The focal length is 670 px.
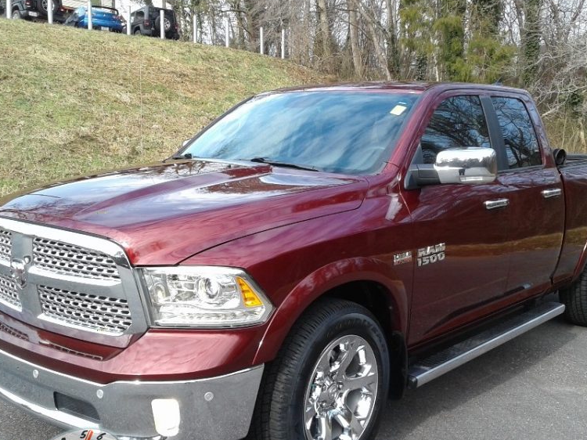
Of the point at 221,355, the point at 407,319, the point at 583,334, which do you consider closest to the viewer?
the point at 221,355

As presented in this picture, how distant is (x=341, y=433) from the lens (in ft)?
10.7

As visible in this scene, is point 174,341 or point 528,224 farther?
point 528,224

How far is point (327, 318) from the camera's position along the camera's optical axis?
3.05 metres

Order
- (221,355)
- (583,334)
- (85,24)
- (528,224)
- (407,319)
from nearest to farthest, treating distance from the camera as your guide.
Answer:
(221,355), (407,319), (528,224), (583,334), (85,24)

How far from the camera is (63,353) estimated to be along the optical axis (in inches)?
112

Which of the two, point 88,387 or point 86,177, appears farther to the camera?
point 86,177

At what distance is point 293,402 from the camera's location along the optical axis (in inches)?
114

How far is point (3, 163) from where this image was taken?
12921mm

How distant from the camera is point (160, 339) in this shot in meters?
2.69

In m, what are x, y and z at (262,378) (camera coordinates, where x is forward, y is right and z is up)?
(2.87, -0.13, -0.68)

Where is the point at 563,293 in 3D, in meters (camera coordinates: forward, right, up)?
(5.67, 2.31, -0.63)

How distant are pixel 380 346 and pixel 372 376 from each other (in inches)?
6.2

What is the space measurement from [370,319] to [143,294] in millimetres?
1160

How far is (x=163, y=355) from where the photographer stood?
2659 mm

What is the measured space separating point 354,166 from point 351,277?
31.4 inches

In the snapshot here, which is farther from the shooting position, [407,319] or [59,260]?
[407,319]

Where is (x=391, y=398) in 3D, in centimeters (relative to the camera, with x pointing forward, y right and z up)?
(367, 54, -98)

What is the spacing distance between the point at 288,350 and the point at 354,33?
83.6ft

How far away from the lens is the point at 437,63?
18872mm

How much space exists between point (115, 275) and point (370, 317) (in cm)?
126

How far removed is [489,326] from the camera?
445cm

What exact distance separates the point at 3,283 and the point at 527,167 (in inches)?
136
